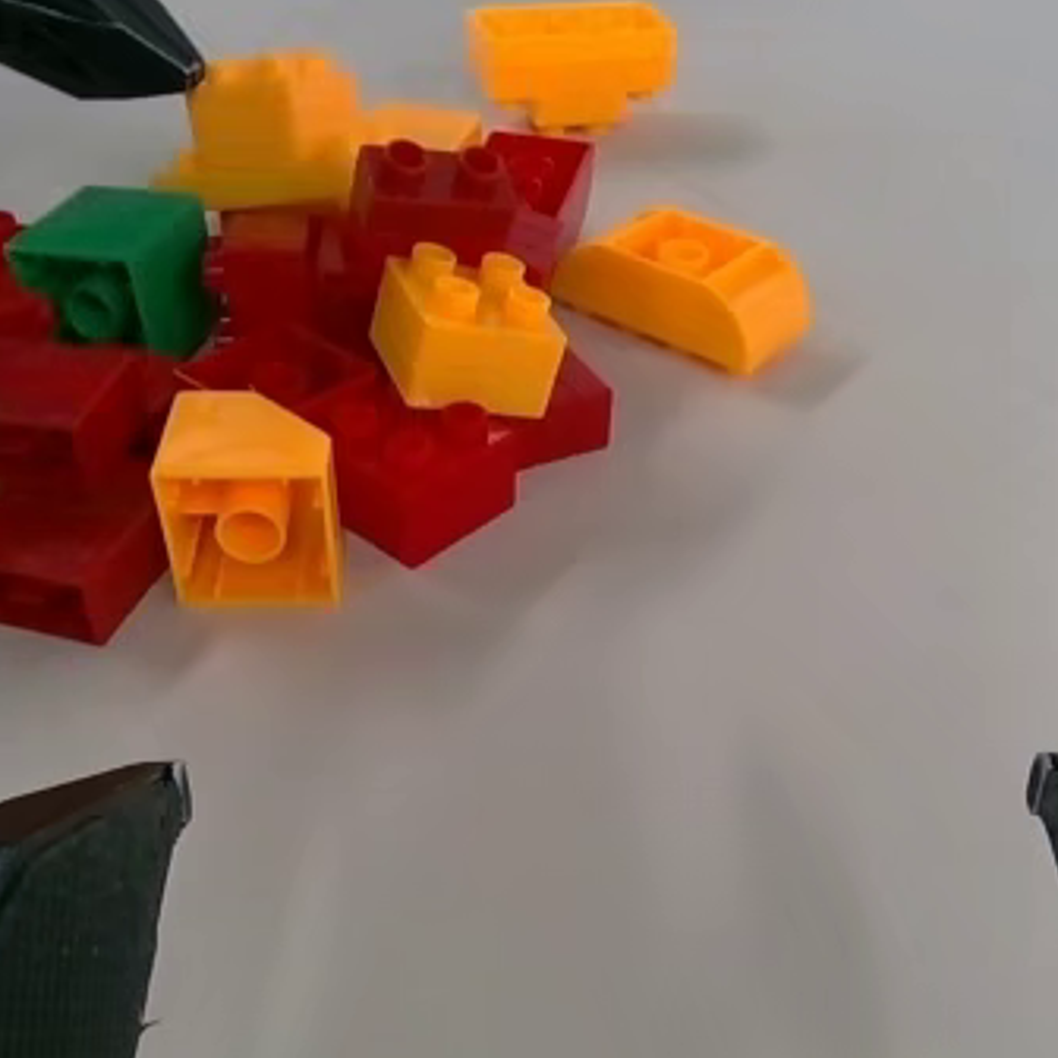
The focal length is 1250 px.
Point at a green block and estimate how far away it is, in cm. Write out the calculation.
Location: (114, 256)
Endpoints: (17, 272), (203, 272)
Size in the image = 203 - 17 = 186 px
Actual size ≈ 3.8 cm
Distance = focal length × actual size / size in the image = 1250 × 3.8 / 186 = 25.5 cm
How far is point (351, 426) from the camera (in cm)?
23.3
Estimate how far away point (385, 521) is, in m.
0.233
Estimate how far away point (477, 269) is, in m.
0.256
